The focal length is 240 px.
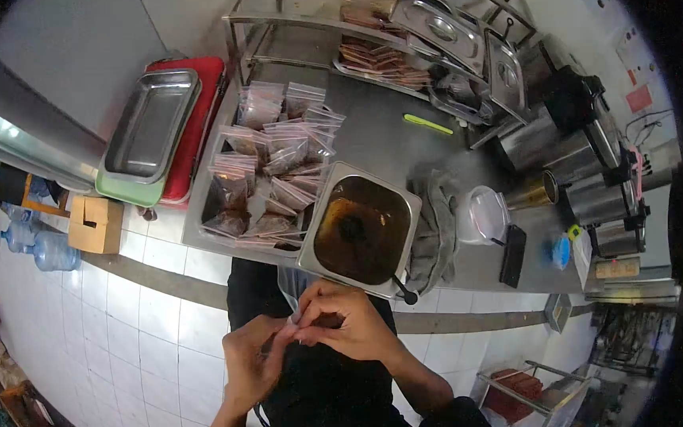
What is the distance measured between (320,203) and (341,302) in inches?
6.07

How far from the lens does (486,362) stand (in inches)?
46.35

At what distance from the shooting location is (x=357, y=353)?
0.794ft

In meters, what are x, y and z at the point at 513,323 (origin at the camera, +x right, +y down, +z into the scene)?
(1.214, 0.727, 1.245)

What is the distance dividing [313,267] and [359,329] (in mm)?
122

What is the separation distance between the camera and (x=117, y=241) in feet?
3.235

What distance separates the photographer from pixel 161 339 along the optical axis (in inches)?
38.98

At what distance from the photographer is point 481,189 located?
466 millimetres

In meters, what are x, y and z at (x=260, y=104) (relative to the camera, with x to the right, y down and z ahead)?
(-0.147, -0.207, 0.407)

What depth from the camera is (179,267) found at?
106.0 centimetres

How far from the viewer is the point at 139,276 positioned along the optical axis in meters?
1.016

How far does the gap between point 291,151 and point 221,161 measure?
124 millimetres

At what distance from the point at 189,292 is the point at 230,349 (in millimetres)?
1121

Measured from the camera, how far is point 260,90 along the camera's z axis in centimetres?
40.8

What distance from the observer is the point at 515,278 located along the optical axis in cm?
52.3

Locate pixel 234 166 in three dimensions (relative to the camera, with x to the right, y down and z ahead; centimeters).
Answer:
(-16.9, -7.6, 35.9)
